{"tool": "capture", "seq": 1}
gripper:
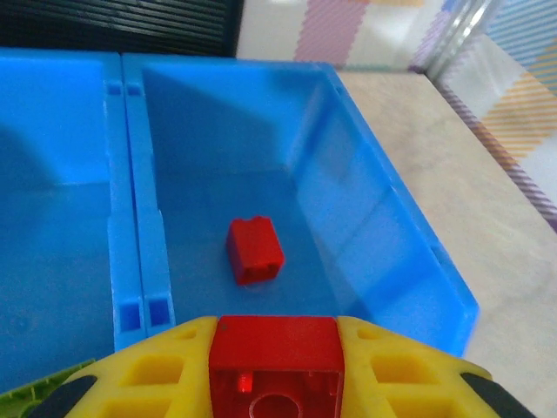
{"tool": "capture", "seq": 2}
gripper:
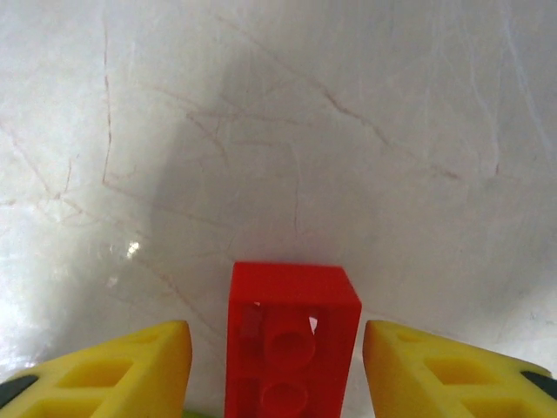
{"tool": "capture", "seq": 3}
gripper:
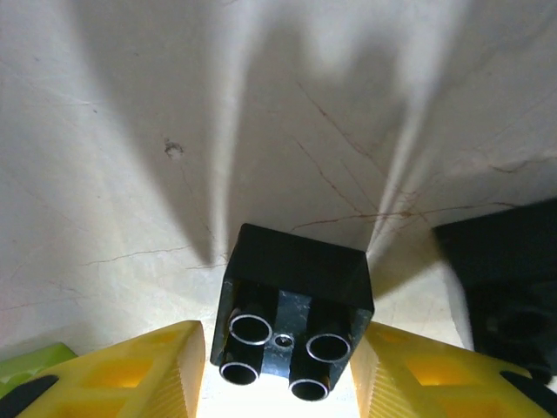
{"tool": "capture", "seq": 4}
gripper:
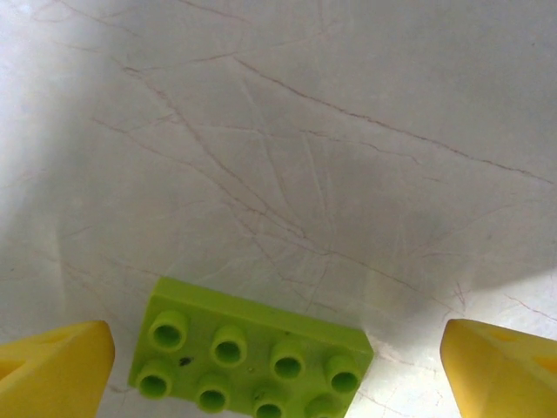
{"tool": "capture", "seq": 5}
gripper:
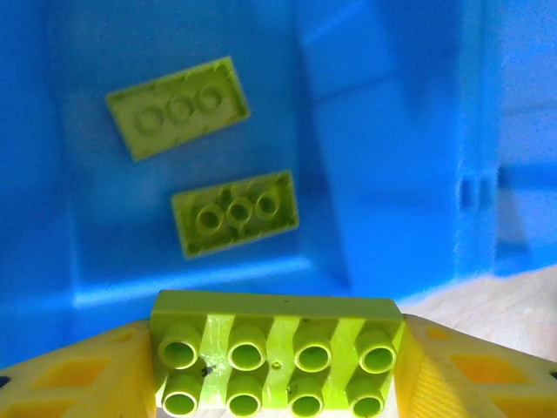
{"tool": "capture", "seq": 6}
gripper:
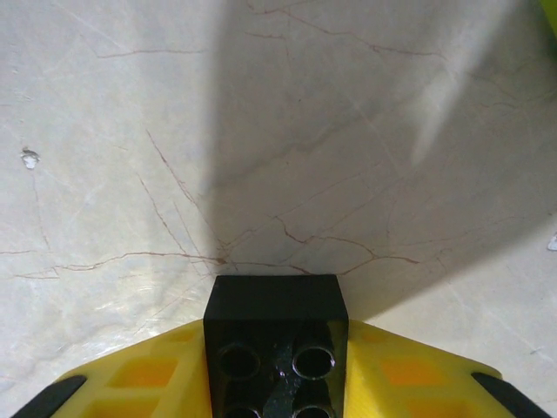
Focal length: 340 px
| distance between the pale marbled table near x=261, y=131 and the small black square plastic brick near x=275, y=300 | 41 millimeters |
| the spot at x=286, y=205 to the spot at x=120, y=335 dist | 63 millimeters |
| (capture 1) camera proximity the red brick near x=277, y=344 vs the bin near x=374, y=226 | the red brick |
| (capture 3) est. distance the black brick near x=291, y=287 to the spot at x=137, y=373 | 37 millimeters |
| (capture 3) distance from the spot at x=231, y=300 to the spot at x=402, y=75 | 56 millimeters |
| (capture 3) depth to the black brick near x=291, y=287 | 71 millimeters |
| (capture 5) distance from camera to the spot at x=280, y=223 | 189 millimeters |
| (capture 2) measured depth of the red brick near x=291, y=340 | 87 millimeters |
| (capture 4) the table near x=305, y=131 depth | 86 millimeters |
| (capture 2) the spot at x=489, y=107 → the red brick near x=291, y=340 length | 82 millimeters |
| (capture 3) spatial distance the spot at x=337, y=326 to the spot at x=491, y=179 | 44 millimeters |
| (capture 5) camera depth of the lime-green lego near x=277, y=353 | 87 millimeters |
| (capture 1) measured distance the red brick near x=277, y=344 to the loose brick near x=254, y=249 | 167 millimeters |
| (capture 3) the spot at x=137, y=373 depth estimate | 71 millimeters |
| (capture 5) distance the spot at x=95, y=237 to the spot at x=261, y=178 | 88 millimeters |
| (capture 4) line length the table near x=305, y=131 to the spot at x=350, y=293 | 48 millimeters |
